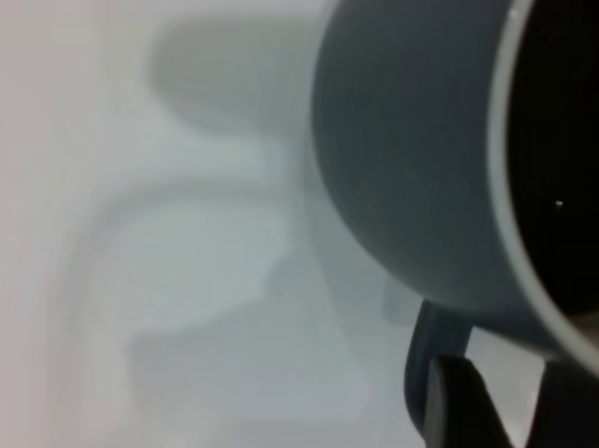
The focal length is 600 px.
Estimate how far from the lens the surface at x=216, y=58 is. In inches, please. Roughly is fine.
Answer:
7in
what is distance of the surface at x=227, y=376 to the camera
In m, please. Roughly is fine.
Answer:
0.19m
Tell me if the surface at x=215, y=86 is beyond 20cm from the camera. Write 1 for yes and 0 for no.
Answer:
0
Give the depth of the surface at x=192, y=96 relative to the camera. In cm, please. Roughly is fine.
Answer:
17cm
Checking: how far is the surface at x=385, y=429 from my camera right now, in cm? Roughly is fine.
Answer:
20cm
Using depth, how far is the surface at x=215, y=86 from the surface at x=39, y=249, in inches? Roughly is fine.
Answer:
3in
